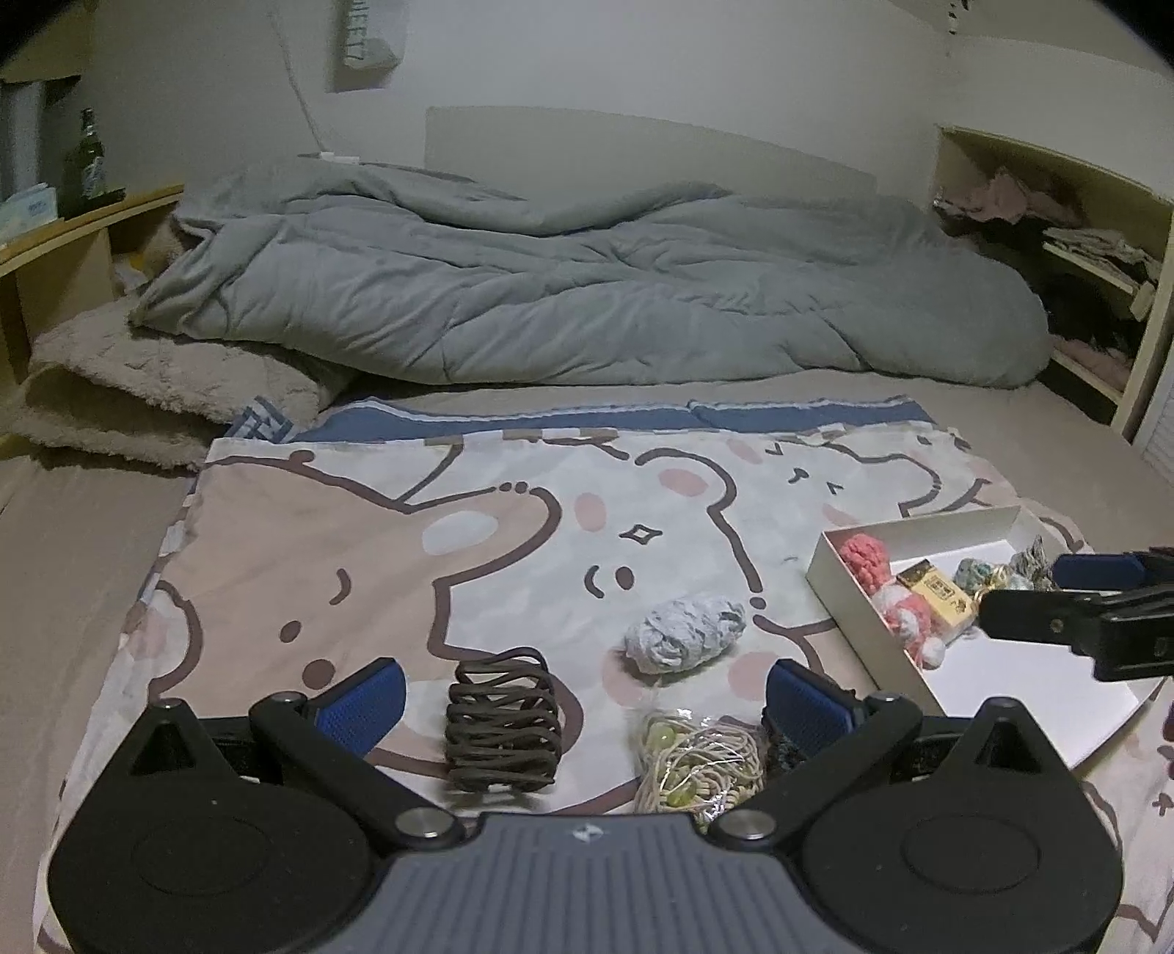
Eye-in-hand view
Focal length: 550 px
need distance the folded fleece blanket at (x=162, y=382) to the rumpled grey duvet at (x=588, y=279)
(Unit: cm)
~60.5 centimetres
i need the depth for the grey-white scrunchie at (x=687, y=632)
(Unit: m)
Approximately 0.343 metres.
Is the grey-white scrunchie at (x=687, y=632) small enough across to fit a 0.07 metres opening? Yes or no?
yes
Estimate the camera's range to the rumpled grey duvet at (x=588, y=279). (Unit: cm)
It's roughly 76.4 centimetres from the lens.
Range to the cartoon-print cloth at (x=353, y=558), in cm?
Looks like 41.9 centimetres.
